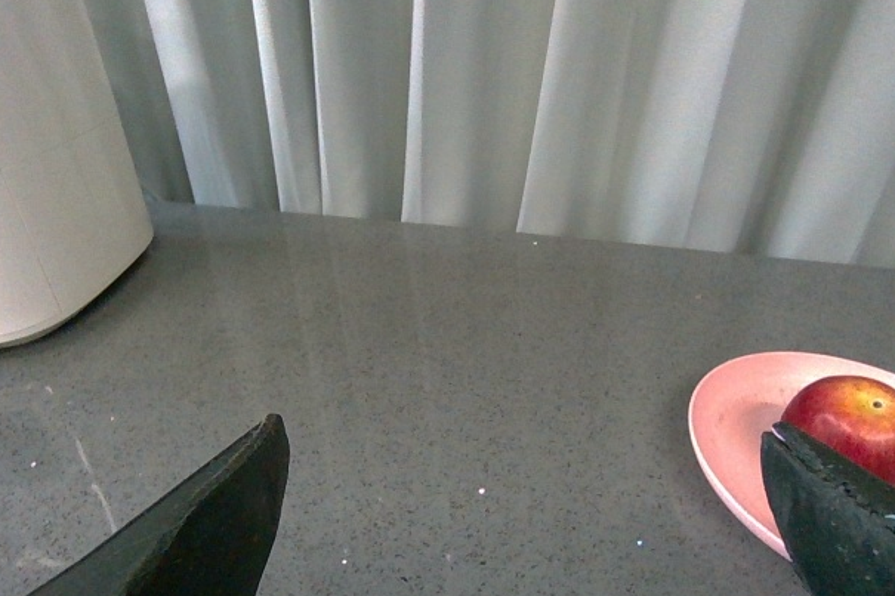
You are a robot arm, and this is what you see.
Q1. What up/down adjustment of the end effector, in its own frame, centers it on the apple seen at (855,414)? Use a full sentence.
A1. The TCP, moving up or down in the tool frame to center on the apple seen at (855,414), needs to go 0.164 m down.

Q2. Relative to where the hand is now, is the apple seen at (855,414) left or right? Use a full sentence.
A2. The apple seen at (855,414) is positioned to the gripper's right.

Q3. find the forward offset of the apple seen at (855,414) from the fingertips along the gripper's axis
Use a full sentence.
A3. The fingertips would draw even with the apple seen at (855,414) after a forward move of 0.205 m.

